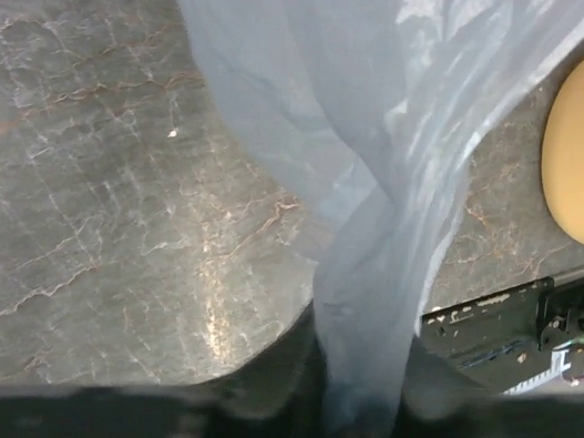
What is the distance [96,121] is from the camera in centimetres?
26.5

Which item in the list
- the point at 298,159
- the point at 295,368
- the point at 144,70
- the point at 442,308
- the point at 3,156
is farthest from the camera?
the point at 442,308

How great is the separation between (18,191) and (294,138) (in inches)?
5.79

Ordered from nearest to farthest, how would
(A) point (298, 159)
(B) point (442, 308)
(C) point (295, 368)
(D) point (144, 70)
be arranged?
1. (C) point (295, 368)
2. (D) point (144, 70)
3. (A) point (298, 159)
4. (B) point (442, 308)

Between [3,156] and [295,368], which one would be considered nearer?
[295,368]

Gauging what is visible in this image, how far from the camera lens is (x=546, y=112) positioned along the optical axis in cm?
43.1

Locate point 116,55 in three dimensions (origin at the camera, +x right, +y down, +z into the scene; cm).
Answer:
(-8.9, -8.4, 26.3)

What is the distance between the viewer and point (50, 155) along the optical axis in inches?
10.17

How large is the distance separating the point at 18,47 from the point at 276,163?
14.3 centimetres

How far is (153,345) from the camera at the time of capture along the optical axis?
0.984ft

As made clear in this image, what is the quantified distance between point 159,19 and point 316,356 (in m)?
0.233

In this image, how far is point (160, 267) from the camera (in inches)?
11.55

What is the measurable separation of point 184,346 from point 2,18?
0.196 m

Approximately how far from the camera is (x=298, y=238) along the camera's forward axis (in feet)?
1.091

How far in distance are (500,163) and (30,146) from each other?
0.354 m

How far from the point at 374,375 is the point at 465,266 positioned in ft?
1.180

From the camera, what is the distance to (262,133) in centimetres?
30.0

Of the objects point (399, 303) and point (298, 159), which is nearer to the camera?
point (399, 303)

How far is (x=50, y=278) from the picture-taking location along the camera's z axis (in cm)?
26.8

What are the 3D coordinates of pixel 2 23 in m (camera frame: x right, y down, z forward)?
(-0.131, -0.089, 0.241)

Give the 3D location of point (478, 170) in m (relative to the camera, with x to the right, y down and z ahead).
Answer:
(0.163, -0.043, 0.403)

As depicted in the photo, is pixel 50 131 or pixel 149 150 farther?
pixel 149 150

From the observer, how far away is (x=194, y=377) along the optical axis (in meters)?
0.316
